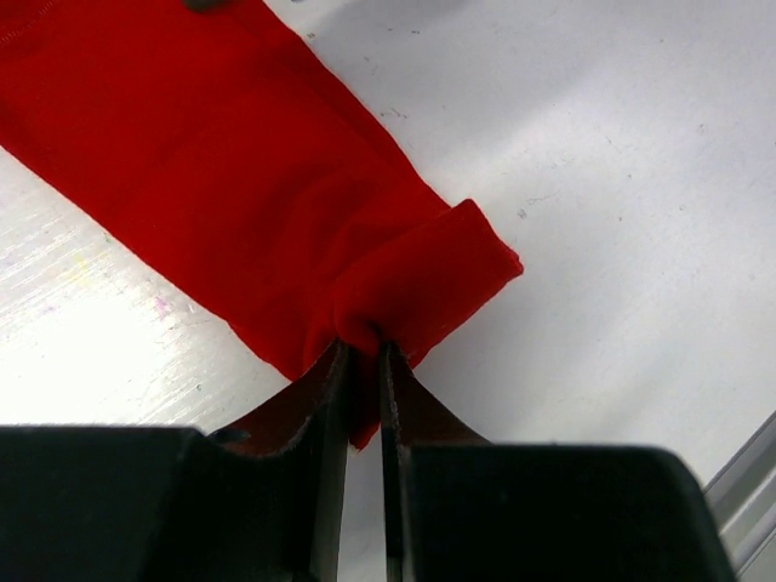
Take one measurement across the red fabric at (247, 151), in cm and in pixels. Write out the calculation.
Real size ≈ 8.9 cm
Edge pixels: (153, 267), (319, 64)
Apparent size = sqrt((319 - 153)^2 + (267 - 64)^2) = 262 px
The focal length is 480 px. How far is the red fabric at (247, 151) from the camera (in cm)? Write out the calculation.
Distance from the camera = focal length * real size / apparent size = 480 * 8.9 / 262 = 16.3 cm
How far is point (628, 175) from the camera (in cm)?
19.5
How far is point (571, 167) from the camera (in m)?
0.189
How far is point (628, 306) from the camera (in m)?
0.190
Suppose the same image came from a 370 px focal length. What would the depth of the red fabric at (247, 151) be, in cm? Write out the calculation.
Distance from the camera = focal length * real size / apparent size = 370 * 8.9 / 262 = 12.6 cm
